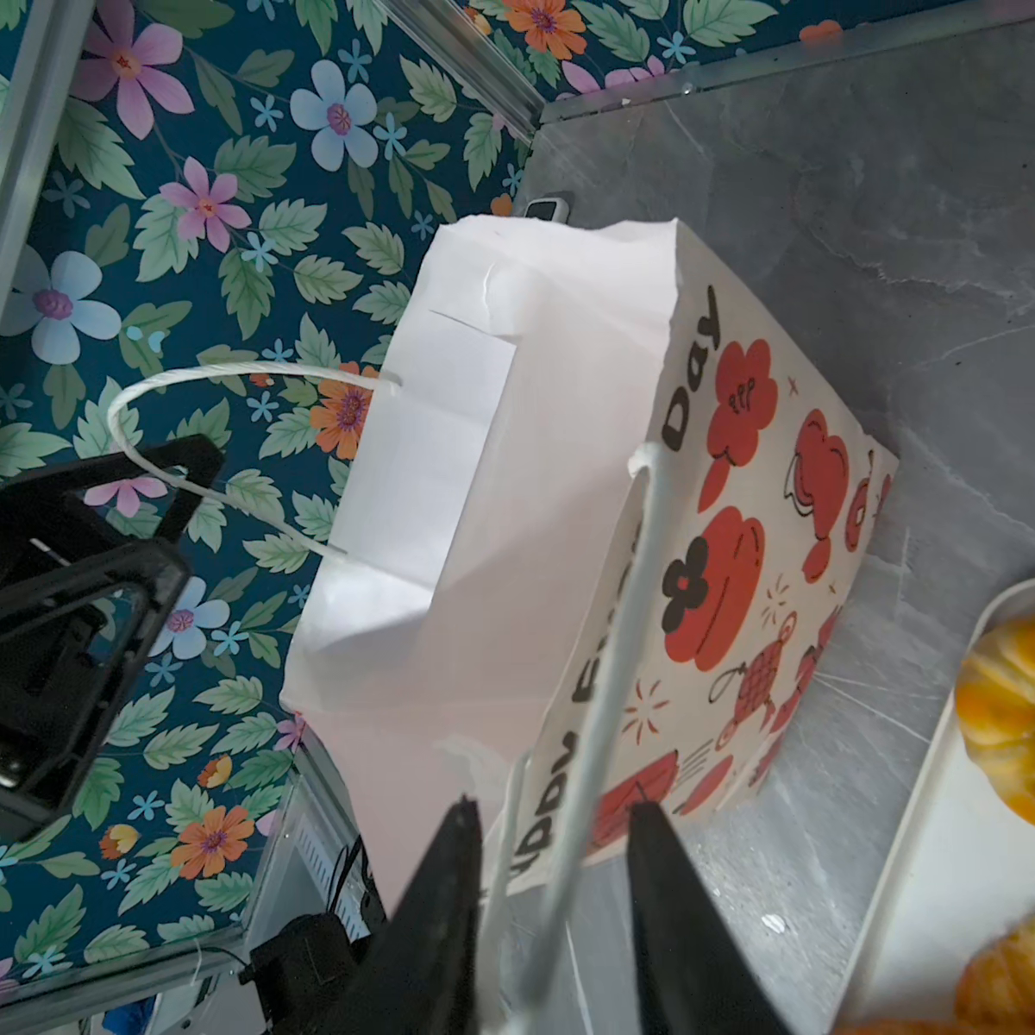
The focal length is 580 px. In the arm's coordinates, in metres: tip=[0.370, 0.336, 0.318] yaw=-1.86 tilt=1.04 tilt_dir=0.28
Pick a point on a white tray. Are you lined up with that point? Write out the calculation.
White tray: pixel (973, 868)
Where the gripper would land if lowered straight down: (929, 756)
Error right in the picture ~ 0.007 m
Error up in the picture ~ -0.048 m
Picture right, in the arm's axes = (cos(yaw), sin(yaw)) = (cos(-1.86), sin(-1.86)) = (-0.285, -0.958)
Picture up, in the arm's axes = (-sin(yaw), cos(yaw)) = (0.958, -0.285)
Move = error right * picture right + error up * picture up = 0.007 * (-0.285, -0.958) + (-0.048) * (0.958, -0.285) = (-0.048, 0.007) m
Target = tip + move = (0.370, 0.336) + (-0.048, 0.007) = (0.322, 0.343) m
Distance to move = sqrt((-0.048)**2 + 0.007**2) = 0.049 m
Lined up (within 0.02 m)? 0.049 >= 0.02, so no
